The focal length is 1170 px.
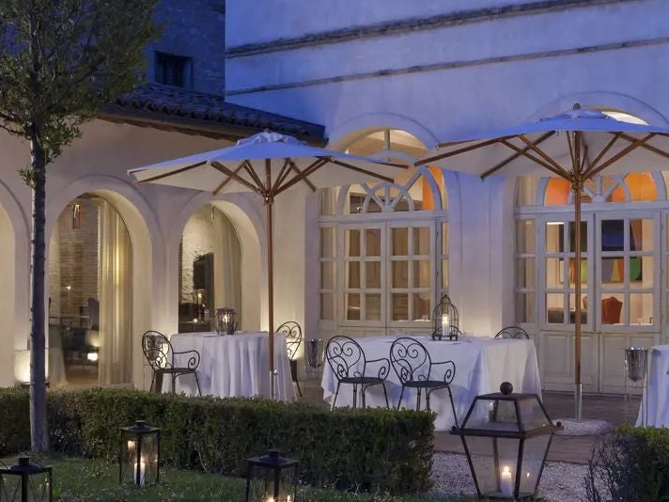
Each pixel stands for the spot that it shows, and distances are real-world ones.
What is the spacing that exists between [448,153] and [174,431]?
3.70m

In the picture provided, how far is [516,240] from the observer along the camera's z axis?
1336 cm

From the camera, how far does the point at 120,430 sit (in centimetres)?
745

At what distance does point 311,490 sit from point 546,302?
22.5ft

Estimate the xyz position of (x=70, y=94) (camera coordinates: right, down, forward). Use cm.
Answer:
(-180, -106, 801)

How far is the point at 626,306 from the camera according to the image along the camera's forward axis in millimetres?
12640

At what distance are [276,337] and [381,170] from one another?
194 cm

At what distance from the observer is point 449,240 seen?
1336 centimetres

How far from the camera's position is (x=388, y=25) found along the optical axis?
13918 mm

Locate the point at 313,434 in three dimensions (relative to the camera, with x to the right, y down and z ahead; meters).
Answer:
(-0.13, 1.12, 7.16)

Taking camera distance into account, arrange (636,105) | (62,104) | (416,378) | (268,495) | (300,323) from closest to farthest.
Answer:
(268,495)
(62,104)
(416,378)
(636,105)
(300,323)

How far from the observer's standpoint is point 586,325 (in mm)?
12813

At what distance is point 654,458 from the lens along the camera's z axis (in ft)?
20.0

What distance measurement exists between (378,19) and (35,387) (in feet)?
24.4

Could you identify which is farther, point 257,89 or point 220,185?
point 257,89

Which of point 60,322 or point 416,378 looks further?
point 60,322

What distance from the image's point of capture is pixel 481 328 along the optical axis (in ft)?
42.9

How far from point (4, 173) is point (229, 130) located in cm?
270

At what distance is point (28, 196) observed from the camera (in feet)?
38.5

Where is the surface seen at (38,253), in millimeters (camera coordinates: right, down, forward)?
(-2076, 16, 8266)

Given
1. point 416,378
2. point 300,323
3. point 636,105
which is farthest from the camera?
point 300,323

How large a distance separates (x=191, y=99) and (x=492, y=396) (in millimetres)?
8550

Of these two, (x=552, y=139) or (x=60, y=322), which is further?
(x=60, y=322)
